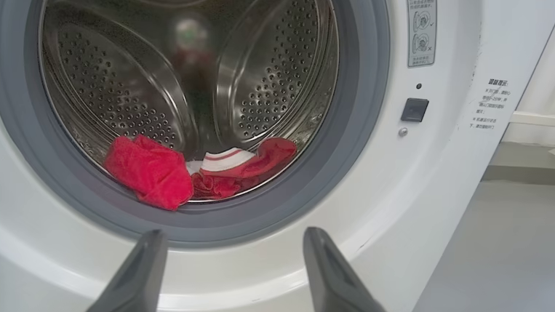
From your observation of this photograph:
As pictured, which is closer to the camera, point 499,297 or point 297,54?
point 297,54

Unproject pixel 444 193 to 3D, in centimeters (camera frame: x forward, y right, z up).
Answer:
(38.1, 16.9, -4.0)

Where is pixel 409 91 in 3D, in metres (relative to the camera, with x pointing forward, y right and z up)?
(0.335, 0.114, 0.055)

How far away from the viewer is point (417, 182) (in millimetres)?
370

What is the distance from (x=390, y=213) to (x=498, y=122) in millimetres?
126

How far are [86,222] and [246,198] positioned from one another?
165 mm

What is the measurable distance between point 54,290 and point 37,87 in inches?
7.69

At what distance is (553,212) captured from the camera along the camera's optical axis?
1.331m

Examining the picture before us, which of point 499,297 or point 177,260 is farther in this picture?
point 499,297

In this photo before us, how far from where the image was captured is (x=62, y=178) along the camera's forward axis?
0.957 feet

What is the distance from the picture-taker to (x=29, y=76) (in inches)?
10.16

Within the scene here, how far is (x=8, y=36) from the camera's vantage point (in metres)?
0.240

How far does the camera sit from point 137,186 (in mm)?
362

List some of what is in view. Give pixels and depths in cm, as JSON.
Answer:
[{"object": "gasket", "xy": [16, 108], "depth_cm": 25.9}]

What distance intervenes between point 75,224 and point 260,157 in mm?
212

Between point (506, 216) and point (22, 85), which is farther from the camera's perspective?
point (506, 216)

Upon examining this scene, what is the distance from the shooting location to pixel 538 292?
91.1cm

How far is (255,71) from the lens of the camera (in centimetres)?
62.0
